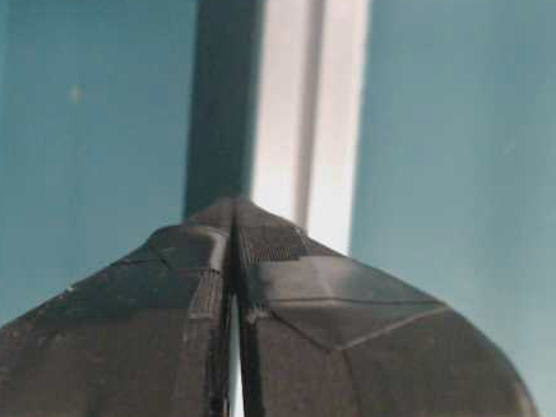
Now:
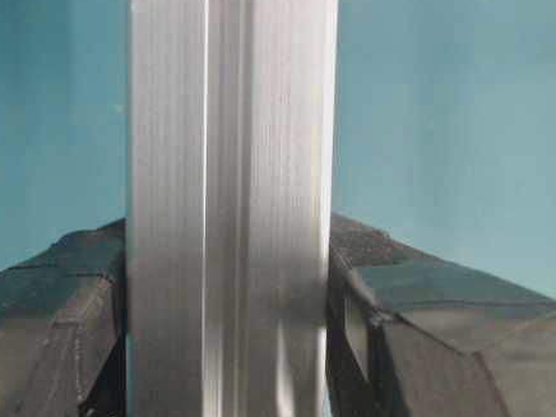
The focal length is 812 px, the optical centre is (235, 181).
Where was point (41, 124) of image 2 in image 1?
out of view
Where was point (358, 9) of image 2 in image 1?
out of view
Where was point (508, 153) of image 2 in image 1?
out of view
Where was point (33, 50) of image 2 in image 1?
out of view
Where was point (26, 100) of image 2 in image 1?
out of view
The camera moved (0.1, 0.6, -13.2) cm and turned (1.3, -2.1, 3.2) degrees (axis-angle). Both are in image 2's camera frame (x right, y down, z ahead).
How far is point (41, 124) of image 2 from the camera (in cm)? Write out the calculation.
In image 1: out of view, so can't triangulate
Depth by eye: about 41.6 cm
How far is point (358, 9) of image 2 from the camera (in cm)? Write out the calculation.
In image 1: out of view, so can't triangulate
Depth by eye: about 40.1 cm
